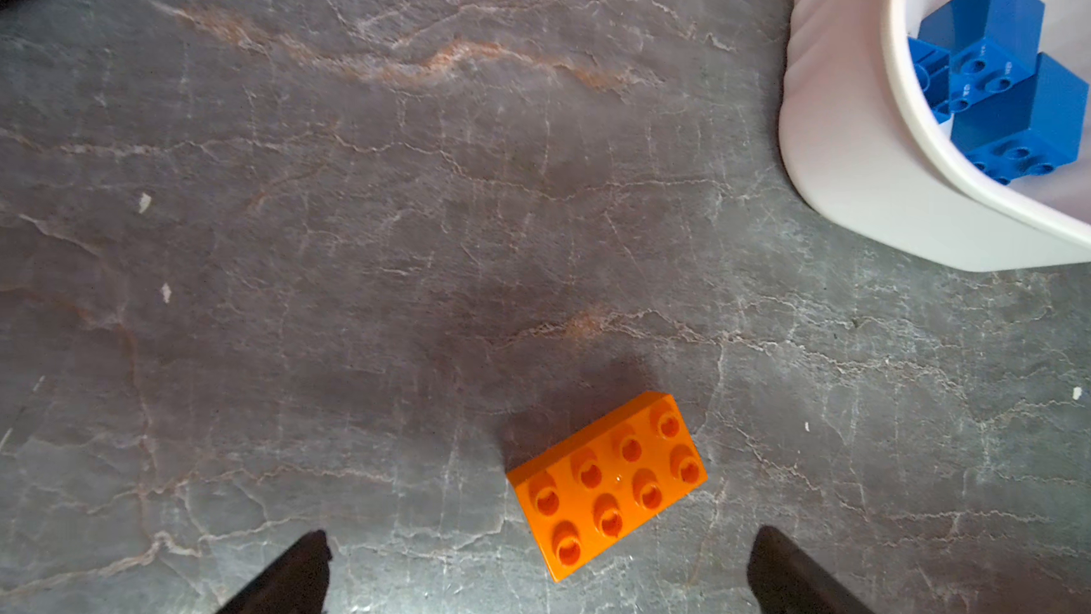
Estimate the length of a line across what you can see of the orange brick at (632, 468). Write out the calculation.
Physical size: about 6.3 cm
Edges: (530, 528), (690, 435)
Apparent size = sqrt((690 - 530)^2 + (528 - 435)^2) = 185 px
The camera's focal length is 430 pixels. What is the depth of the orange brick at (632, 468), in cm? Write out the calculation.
Distance from the camera = focal length * physical size / apparent size = 430 * 6.3 / 185 = 14.6 cm
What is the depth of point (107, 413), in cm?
13.3
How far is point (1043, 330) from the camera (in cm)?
22.5
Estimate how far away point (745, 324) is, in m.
0.19
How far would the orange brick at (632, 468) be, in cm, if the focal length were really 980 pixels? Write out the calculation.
Distance from the camera = focal length * physical size / apparent size = 980 * 6.3 / 185 = 33.4 cm
